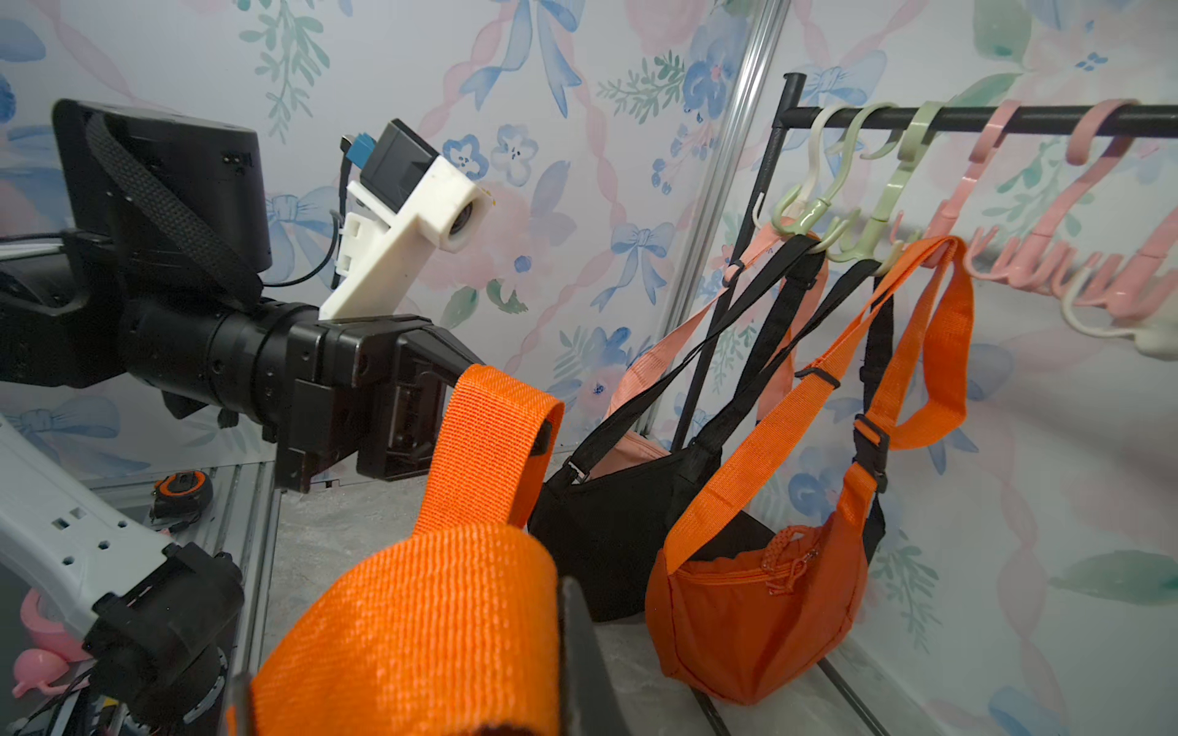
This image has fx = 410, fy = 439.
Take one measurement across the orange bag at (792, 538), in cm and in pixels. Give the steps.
Actual size ~ 41.2 cm
Edge pixels: (679, 678), (972, 318)
Size in the image = sqrt((972 - 679)**2 + (678 - 318)**2) = 464 px
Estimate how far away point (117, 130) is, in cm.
15.6
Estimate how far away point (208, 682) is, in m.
0.37
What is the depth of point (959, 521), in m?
0.50
